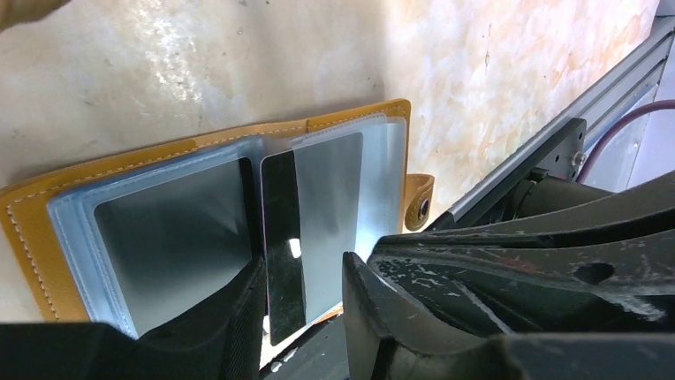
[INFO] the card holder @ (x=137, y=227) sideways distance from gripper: Left: 53 millimeters
